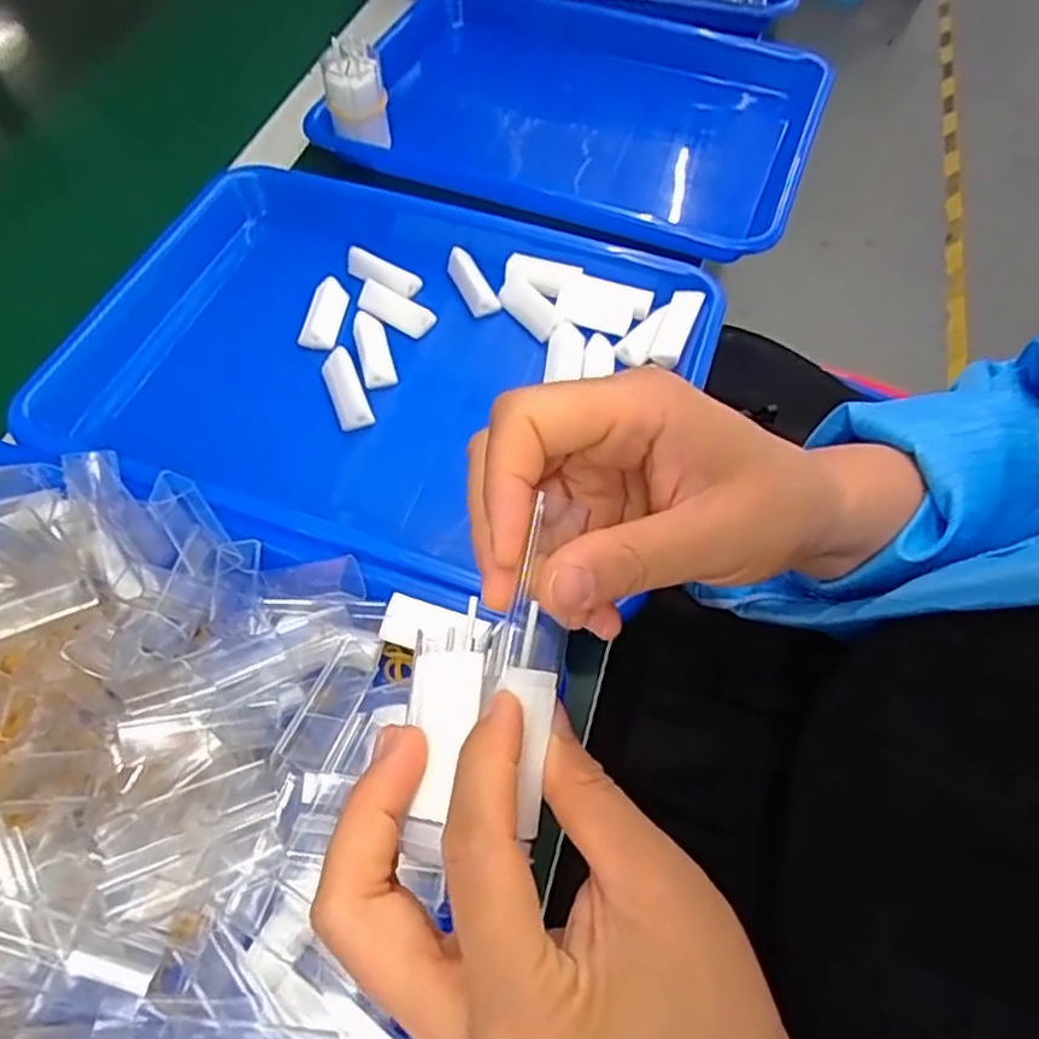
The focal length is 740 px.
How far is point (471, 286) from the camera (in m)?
0.447
